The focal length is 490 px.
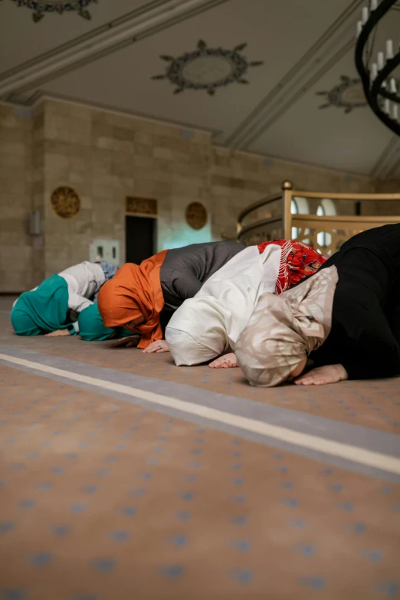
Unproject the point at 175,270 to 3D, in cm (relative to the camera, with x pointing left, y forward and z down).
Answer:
(12, 229, -14)

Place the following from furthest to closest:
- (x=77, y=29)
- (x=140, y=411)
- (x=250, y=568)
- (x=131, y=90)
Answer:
(x=131, y=90) > (x=77, y=29) > (x=140, y=411) > (x=250, y=568)

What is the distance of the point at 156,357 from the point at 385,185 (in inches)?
479

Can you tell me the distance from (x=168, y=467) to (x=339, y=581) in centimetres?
40

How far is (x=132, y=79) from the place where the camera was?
7535 millimetres

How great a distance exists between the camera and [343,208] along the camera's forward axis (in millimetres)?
12398

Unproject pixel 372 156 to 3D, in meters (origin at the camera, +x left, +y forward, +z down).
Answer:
(-3.97, 11.28, -3.29)

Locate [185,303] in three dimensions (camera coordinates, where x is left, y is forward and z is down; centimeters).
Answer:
(5, 189, 1)

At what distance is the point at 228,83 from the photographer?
7.86 m

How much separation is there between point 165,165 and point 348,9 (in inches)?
157

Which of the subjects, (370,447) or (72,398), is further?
(72,398)

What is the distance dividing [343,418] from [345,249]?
2.54 feet

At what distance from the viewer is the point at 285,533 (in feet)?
2.27

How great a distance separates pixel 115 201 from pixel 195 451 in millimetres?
7973

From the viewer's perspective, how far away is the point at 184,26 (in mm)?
6465

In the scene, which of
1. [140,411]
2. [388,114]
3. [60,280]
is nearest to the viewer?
[140,411]

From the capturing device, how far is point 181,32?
6.58 meters

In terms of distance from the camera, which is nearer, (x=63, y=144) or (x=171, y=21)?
(x=171, y=21)

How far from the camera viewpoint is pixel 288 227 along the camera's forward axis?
10.8 feet

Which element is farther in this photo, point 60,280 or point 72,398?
point 60,280

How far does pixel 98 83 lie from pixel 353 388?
730 centimetres

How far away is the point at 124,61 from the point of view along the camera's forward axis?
7.04 meters

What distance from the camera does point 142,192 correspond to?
8859 millimetres
